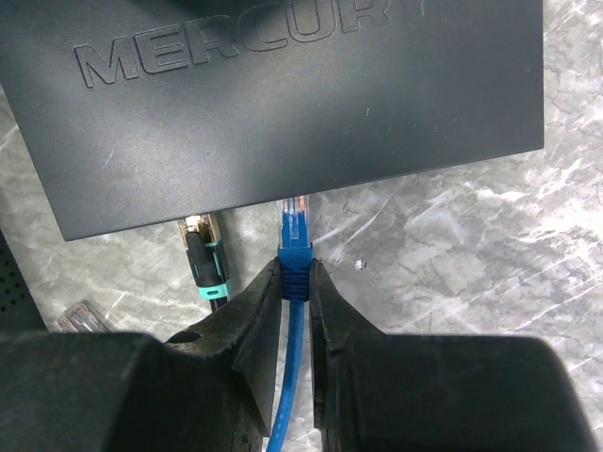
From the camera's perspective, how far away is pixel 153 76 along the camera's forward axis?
0.107 meters

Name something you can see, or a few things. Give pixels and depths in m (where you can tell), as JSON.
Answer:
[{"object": "flat black box marked MERCURY", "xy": [284, 104], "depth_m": 0.111}, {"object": "plug", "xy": [294, 240], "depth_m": 0.141}, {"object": "teal band", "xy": [213, 292]}]

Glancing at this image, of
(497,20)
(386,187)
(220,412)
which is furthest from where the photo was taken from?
(386,187)

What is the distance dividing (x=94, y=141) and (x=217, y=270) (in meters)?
0.059

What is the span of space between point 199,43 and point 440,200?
4.00 inches

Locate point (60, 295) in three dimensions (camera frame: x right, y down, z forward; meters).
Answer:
(-0.105, 0.030, 0.156)

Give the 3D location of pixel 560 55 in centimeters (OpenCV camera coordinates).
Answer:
(9.0, -6.0, 13.0)

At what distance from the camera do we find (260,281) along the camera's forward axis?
11.7 centimetres

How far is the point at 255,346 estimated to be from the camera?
3.11 inches

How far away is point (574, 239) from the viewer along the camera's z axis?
0.496ft

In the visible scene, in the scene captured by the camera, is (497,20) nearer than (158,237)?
Yes

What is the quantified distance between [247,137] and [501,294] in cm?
12.5

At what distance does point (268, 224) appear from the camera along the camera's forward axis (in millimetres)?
148

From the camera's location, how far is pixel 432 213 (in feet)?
0.483

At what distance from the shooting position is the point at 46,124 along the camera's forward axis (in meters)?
0.111

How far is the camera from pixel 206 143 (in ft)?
0.373

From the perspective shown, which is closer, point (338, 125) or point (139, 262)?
point (338, 125)
